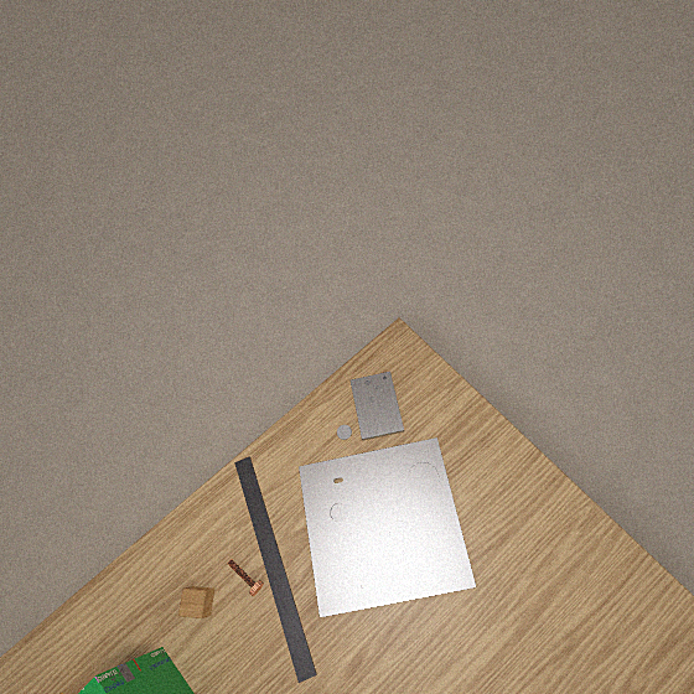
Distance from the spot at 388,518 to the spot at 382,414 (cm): 13.2 centimeters
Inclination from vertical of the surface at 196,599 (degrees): 89 degrees
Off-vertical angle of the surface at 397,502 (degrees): 90 degrees
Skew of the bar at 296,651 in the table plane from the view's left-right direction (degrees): 68 degrees
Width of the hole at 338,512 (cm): 2.3 centimeters
